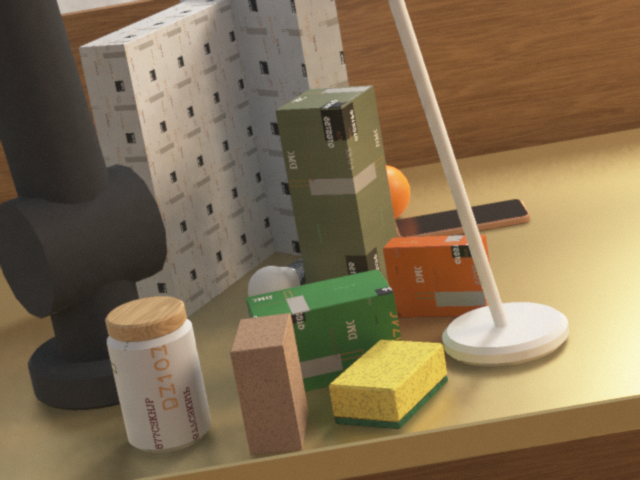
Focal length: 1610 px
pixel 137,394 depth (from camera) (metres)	1.3
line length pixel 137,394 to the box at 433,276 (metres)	0.3
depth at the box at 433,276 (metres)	1.5
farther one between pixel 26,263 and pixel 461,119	pixel 461,119
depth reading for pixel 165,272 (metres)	1.6
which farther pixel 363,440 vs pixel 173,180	pixel 173,180
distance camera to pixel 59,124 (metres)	1.4
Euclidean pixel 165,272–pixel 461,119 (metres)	0.6
